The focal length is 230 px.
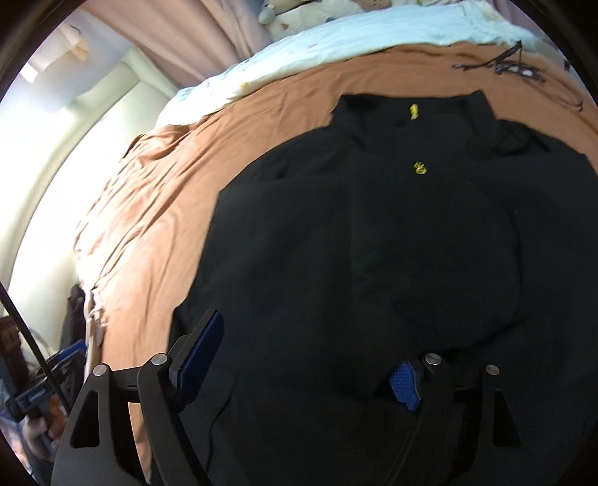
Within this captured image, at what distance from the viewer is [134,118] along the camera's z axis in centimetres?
83.2

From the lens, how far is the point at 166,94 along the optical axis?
999 millimetres

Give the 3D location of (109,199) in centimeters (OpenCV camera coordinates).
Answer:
(-73.2, -22.0, 69.4)

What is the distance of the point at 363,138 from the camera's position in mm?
307

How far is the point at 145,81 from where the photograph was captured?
0.85 metres

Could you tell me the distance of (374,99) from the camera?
0.34m

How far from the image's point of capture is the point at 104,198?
2.232 feet

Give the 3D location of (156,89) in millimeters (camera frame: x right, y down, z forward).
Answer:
(-809, -970, 931)

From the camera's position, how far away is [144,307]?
0.39 metres

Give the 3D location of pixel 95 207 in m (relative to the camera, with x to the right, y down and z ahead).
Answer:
(-0.765, -0.182, 0.643)

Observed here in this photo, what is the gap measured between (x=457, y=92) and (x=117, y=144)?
48.58 inches

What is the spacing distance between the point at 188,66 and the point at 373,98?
1271 mm

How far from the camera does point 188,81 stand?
1.02 m

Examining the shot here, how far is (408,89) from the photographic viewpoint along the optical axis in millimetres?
324
